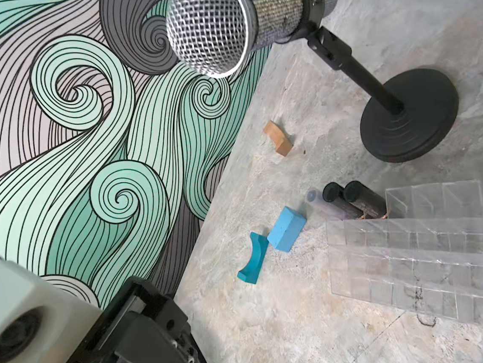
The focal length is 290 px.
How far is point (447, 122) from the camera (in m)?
0.286
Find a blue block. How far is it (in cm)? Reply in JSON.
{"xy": [288, 225], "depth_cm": 40.6}
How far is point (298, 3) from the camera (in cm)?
21.4
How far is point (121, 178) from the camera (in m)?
0.577
